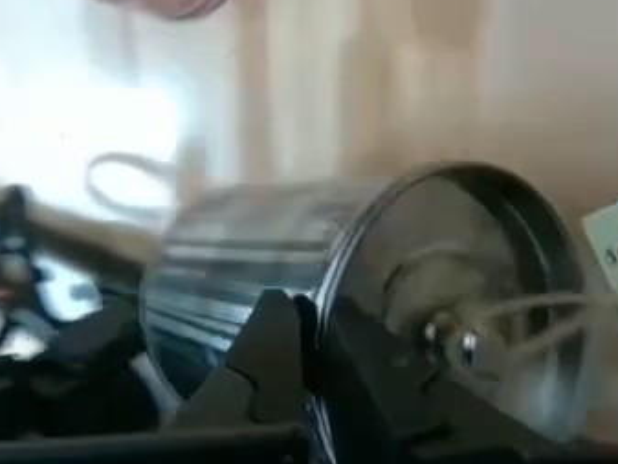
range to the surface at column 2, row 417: 20.5 centimeters.
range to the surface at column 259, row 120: 22.2 centimeters.
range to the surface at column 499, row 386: 13.8 centimeters.
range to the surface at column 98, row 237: 30.9 centimeters.
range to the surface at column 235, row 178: 23.9 centimeters.
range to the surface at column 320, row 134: 21.1 centimeters.
